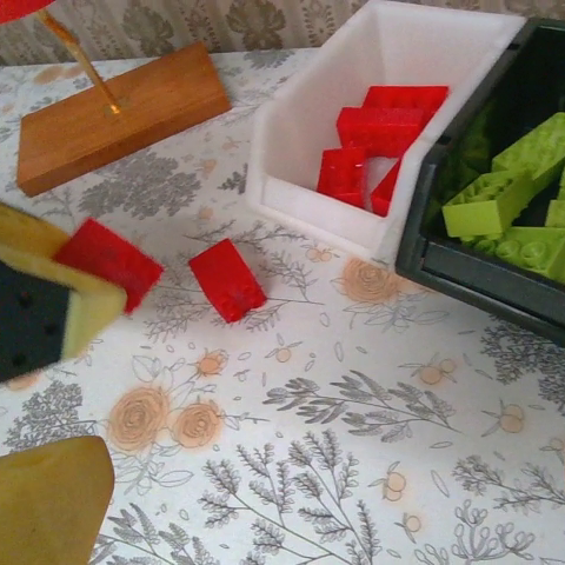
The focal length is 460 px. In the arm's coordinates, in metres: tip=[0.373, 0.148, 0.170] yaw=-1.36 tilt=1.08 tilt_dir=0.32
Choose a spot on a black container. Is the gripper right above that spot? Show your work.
Black container: pixel (519, 283)
Going straight down, the gripper lands at: (408, 545)
Offset right in the picture ≈ 0.072 m
Offset up in the picture ≈ 0.108 m
Picture right, in the arm's axes = (cos(yaw), sin(yaw)) = (cos(-1.36), sin(-1.36)) = (0.209, -0.978)
Picture up, in the arm's axes = (-sin(yaw), cos(yaw)) = (0.978, 0.209)
Move = offset right * picture right + offset up * picture up = 0.072 * (0.209, -0.978) + 0.108 * (0.978, 0.209) = (0.121, -0.048) m
Goal = tip + move = (0.373, 0.148) + (0.121, -0.048) = (0.494, 0.100) m
Length of the move = sqrt(0.121^2 + (-0.048)^2) = 0.130 m
Lined up (within 0.02 m)? 0.130 >= 0.02, so no
